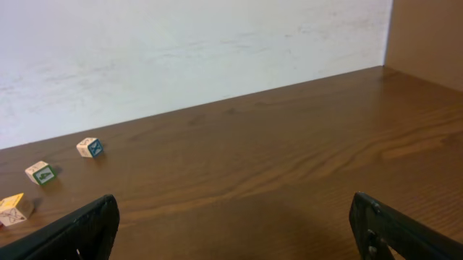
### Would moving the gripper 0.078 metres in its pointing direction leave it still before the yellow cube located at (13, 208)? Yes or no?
yes

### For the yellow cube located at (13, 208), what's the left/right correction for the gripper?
0.311 metres to the left

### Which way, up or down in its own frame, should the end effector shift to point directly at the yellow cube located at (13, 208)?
down

